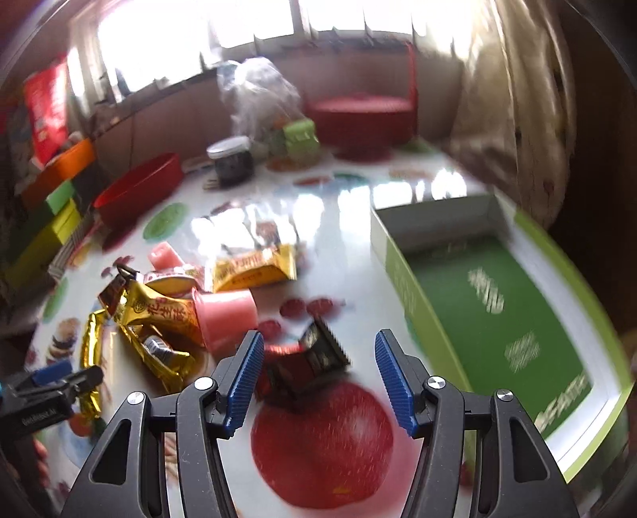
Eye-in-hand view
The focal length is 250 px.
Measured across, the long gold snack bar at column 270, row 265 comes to 28 millimetres.
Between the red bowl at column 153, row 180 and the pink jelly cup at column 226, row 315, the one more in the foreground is the pink jelly cup.
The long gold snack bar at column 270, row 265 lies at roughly 187 millimetres from the camera.
